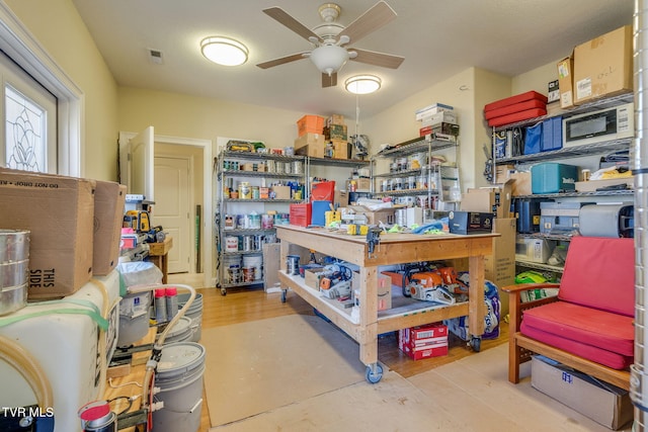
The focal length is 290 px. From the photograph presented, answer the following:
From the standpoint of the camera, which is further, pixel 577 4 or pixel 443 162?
pixel 443 162

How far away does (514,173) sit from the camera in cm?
316

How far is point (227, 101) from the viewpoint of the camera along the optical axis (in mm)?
4289

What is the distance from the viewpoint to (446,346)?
2.19 m

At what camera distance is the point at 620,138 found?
2426mm

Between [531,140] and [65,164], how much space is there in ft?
14.3

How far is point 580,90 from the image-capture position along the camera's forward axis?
2.51 m

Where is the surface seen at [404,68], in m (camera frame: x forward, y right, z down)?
(3.28, 0.91, -1.67)

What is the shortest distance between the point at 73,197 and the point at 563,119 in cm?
372

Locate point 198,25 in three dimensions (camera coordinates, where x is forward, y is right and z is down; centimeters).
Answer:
(252, -109, -166)

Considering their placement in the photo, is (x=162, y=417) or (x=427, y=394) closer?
(x=162, y=417)

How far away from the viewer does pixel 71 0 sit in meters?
2.19

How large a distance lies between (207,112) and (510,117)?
3852mm

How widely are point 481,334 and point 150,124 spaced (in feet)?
14.5

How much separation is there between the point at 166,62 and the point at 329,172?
276 centimetres

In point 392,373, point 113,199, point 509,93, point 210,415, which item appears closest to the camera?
point 113,199

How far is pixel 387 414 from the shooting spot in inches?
61.2

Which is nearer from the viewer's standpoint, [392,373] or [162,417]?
[162,417]

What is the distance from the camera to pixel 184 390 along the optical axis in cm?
121

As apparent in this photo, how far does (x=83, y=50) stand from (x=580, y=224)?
162 inches

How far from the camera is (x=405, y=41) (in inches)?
109

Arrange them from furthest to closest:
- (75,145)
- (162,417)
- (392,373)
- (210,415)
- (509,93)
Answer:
(509,93), (75,145), (392,373), (210,415), (162,417)

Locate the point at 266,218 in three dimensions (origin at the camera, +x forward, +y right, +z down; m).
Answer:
(4.27, -0.84, 0.03)
